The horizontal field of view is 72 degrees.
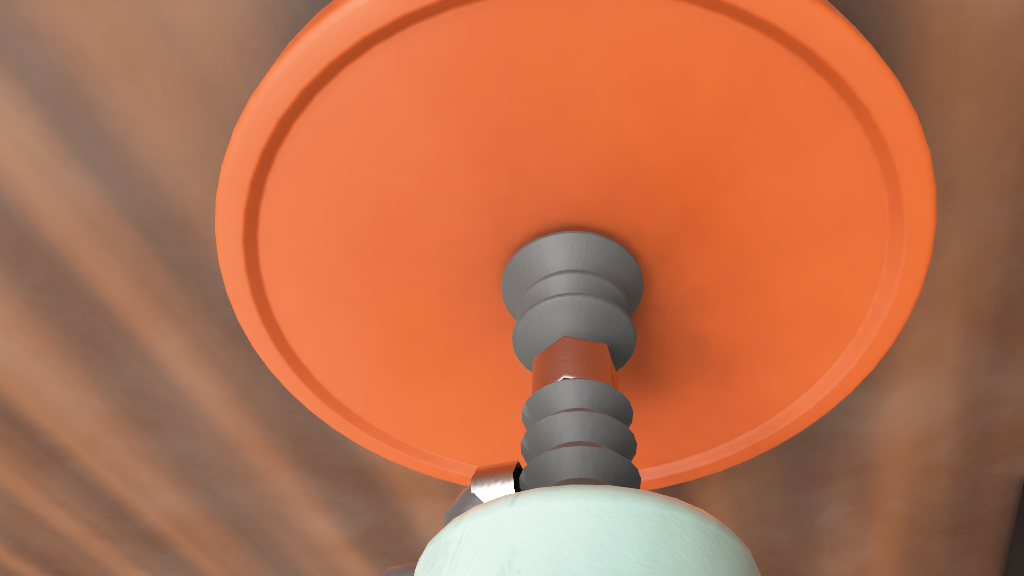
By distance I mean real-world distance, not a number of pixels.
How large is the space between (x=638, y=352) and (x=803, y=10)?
0.068 m

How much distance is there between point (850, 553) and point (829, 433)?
2.46 inches

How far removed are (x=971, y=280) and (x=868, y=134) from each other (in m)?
0.062

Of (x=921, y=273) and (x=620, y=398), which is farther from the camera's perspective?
(x=921, y=273)

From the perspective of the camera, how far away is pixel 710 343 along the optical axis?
0.439 feet

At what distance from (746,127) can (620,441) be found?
1.97 inches

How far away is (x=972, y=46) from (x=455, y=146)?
0.279 feet

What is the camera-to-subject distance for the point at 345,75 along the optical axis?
3.99 inches

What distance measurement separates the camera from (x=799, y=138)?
0.105 meters

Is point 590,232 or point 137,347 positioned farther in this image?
point 137,347

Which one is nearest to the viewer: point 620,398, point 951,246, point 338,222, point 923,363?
point 620,398

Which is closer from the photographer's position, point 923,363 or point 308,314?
point 308,314

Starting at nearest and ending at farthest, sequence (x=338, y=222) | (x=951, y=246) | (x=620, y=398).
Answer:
(x=620, y=398), (x=338, y=222), (x=951, y=246)

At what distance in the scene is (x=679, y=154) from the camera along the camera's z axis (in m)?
0.108

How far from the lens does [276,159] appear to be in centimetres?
11.1

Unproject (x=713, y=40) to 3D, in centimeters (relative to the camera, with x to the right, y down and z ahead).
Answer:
(2.8, -3.4, 9.6)

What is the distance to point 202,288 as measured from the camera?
0.154 m

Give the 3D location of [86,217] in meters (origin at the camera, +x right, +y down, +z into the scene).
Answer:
(-0.087, -0.014, 0.143)

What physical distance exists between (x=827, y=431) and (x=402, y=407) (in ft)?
0.353

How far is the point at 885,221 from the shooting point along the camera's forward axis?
4.49 inches

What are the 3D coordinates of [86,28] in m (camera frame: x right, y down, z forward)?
(-0.071, -0.043, 0.117)

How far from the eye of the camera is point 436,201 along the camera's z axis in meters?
0.115

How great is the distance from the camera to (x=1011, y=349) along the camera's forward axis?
0.513 feet
